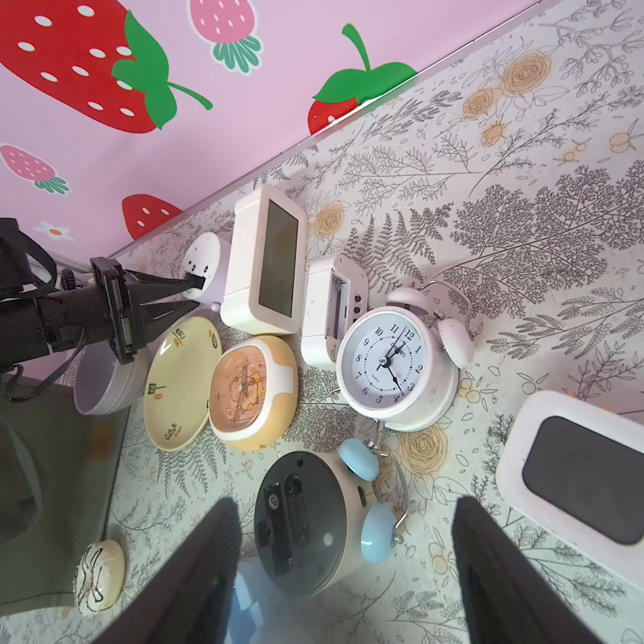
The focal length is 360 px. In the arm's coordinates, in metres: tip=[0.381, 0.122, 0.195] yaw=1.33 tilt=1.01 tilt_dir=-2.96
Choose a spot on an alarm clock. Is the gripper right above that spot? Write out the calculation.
Alarm clock: pixel (253, 387)
Where the gripper would land: (501, 504)
Error right in the image ≈ -0.208 m
Error up in the image ≈ 0.092 m
Image right, in the arm's axes = (cos(yaw), sin(yaw)) = (cos(1.33), sin(1.33)) = (0.238, 0.971)
Image up, in the arm's axes = (-sin(yaw), cos(yaw)) = (-0.971, 0.238)
Move = error right × image right + error up × image up = -0.208 × (0.238, 0.971) + 0.092 × (-0.971, 0.238) = (-0.139, -0.180) m
Goal = tip + move = (0.381, 0.122) + (-0.139, -0.180) = (0.242, -0.058) m
Distance to move = √((-0.139)² + (-0.180)²) = 0.227 m
Lined up (within 0.02 m)? 0.227 ≥ 0.02, so no
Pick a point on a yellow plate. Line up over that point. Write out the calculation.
Yellow plate: pixel (189, 352)
Where the gripper would land: (501, 504)
Error right in the image ≈ -0.359 m
Error up in the image ≈ 0.159 m
Image right, in the arm's axes = (cos(yaw), sin(yaw)) = (cos(1.33), sin(1.33)) = (0.238, 0.971)
Image up, in the arm's axes = (-sin(yaw), cos(yaw)) = (-0.971, 0.238)
Move = error right × image right + error up × image up = -0.359 × (0.238, 0.971) + 0.159 × (-0.971, 0.238) = (-0.240, -0.311) m
Goal = tip + move = (0.381, 0.122) + (-0.240, -0.311) = (0.141, -0.189) m
Distance to move = √((-0.240)² + (-0.311)²) = 0.393 m
Lined up before the move (within 0.02 m)? 0.393 ≥ 0.02, so no
